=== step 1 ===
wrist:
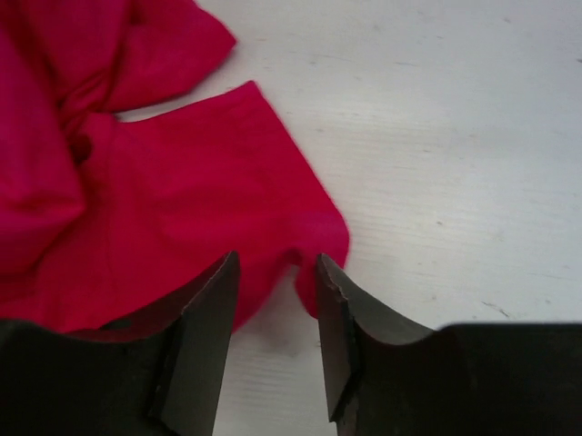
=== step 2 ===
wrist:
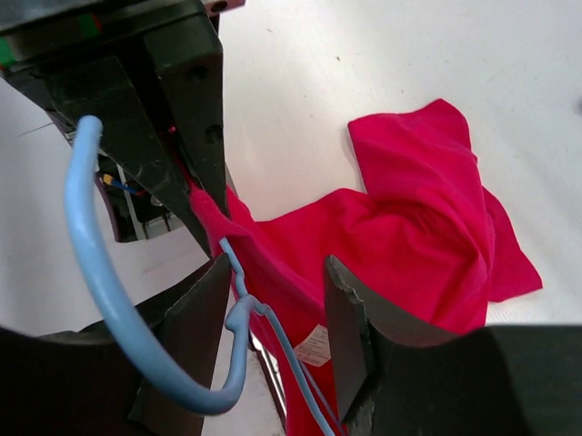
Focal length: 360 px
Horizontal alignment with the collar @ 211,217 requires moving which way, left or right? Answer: I'd say left.
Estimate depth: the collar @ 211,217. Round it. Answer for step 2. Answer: 0.16 m.
